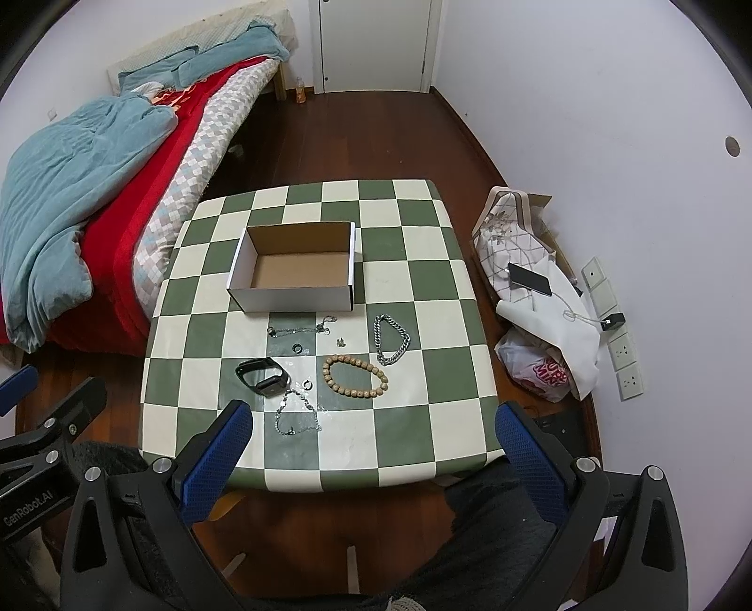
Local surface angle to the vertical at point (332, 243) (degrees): 5°
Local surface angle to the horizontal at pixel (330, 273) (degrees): 0°
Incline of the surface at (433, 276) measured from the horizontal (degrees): 0°
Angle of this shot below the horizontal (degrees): 61°
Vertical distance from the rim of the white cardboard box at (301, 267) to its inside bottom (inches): 2.7 inches
